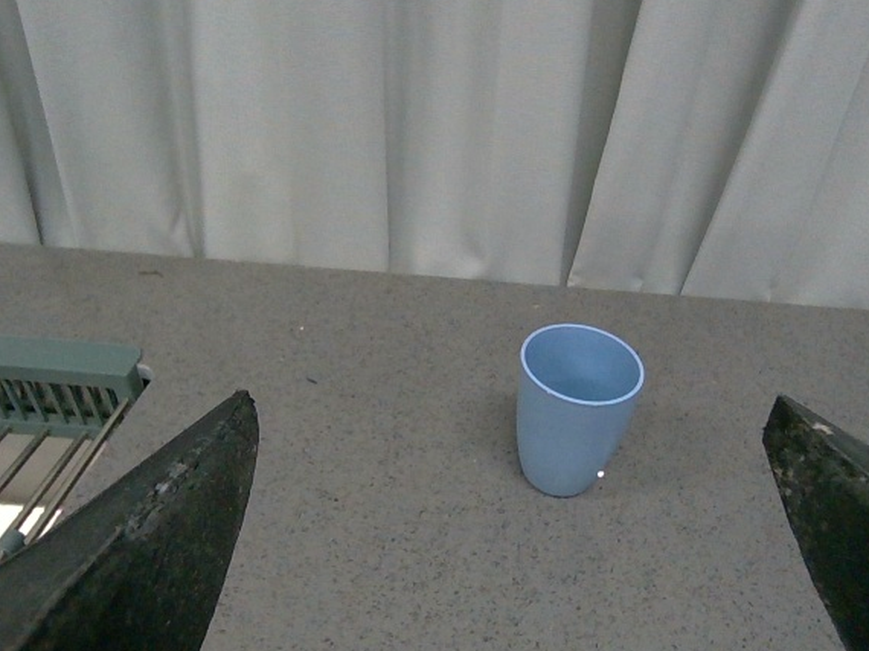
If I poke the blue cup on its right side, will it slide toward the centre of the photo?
Yes.
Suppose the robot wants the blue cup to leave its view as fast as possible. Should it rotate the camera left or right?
Left.
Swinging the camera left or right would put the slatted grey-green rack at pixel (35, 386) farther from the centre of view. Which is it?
Right.
